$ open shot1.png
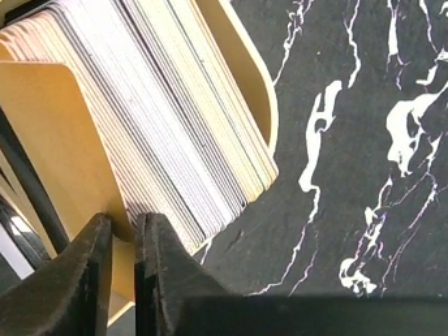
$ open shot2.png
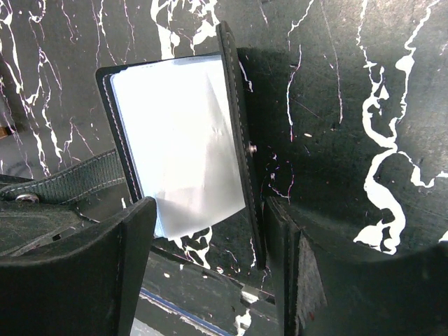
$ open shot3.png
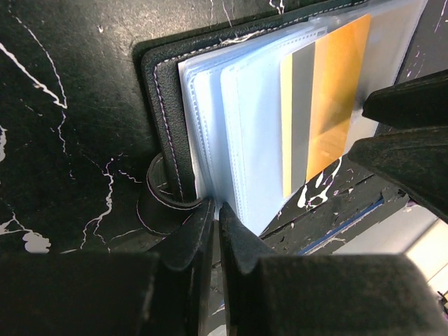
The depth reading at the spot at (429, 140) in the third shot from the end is 27.8 centimetres.
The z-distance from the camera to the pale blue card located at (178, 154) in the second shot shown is 14.5 centimetres.
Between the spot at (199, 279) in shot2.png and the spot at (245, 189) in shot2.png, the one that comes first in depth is the spot at (245, 189) in shot2.png.
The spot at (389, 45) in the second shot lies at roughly 13.0 centimetres from the camera.
